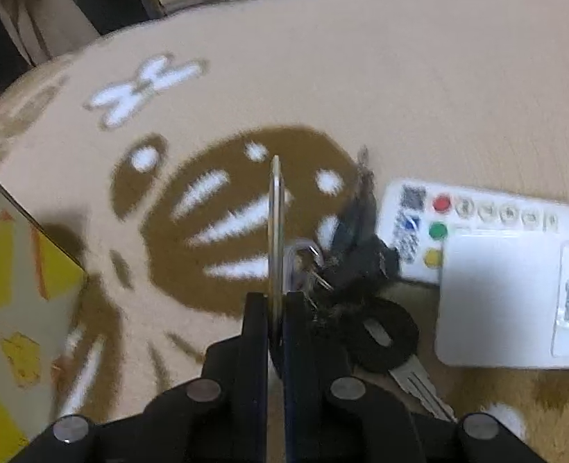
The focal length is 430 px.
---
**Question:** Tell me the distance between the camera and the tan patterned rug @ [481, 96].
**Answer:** about 8.4 inches

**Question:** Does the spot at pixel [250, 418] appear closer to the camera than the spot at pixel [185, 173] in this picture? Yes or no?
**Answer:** yes

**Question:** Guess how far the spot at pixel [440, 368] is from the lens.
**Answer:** about 5.8 inches

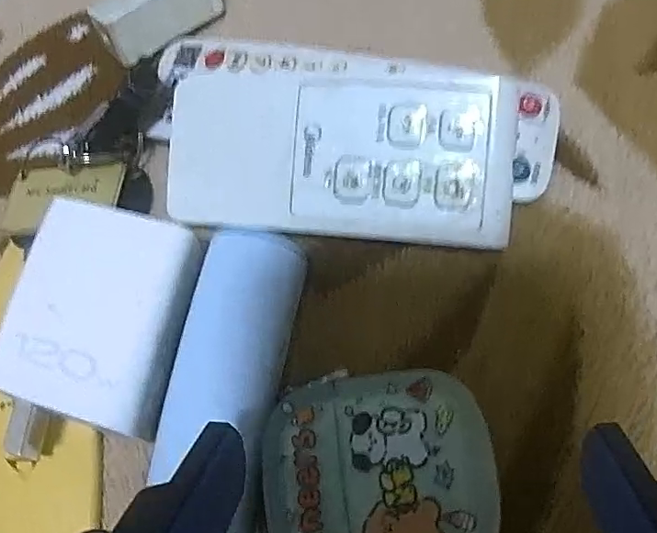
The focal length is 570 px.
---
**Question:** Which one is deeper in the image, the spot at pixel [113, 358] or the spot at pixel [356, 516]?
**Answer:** the spot at pixel [113, 358]

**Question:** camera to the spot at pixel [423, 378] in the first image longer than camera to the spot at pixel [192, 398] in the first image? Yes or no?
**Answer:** yes

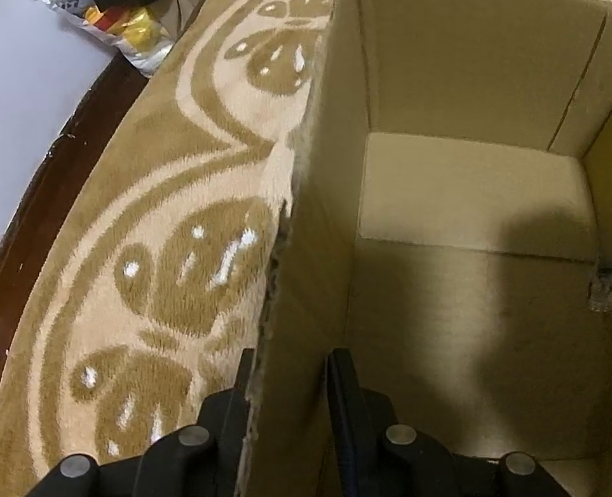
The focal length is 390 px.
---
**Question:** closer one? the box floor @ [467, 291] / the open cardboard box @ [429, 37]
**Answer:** the open cardboard box

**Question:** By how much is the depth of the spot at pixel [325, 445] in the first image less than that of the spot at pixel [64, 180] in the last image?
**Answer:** 34.0 inches

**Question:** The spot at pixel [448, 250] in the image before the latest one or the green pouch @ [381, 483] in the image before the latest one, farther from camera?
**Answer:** the spot at pixel [448, 250] in the image before the latest one

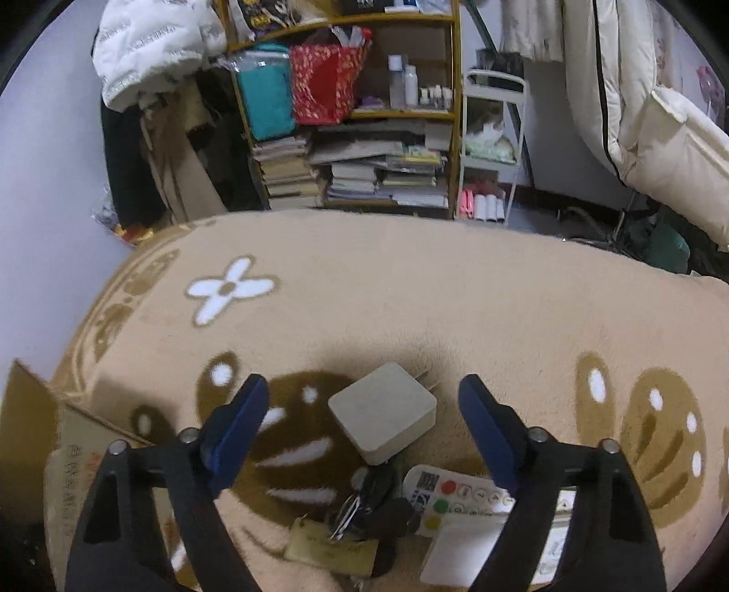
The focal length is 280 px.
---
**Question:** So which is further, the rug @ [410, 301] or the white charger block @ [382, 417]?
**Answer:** the rug

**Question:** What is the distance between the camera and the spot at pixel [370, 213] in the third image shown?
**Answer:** about 7.7 inches

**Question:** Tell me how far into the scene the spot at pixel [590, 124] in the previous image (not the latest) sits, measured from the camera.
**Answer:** about 6.3 inches

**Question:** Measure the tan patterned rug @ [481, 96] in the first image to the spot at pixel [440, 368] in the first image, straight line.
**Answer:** about 6.0 inches

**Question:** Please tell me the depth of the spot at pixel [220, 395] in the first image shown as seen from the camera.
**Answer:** about 3.1 inches

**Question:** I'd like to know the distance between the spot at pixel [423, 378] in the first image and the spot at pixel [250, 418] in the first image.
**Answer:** about 3.7 inches

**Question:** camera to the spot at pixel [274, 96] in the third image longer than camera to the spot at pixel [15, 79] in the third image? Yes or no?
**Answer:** no

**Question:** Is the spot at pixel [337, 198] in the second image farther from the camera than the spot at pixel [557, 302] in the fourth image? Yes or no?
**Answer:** no

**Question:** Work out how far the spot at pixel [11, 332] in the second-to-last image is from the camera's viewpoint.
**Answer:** about 32.0 inches

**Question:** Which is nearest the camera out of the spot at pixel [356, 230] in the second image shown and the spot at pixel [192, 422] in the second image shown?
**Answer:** the spot at pixel [192, 422] in the second image shown

